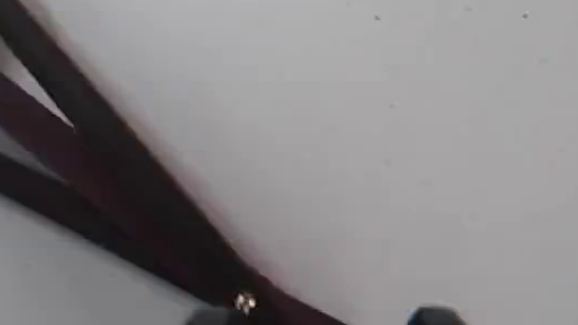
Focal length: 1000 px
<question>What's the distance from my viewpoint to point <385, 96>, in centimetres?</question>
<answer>Around 25.2 cm</answer>
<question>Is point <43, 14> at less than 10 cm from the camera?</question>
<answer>No</answer>
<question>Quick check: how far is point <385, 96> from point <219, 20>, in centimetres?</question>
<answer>Around 4.9 cm</answer>
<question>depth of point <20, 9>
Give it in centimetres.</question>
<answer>Around 28.1 cm</answer>
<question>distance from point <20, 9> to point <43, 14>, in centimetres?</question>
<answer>Around 0.7 cm</answer>
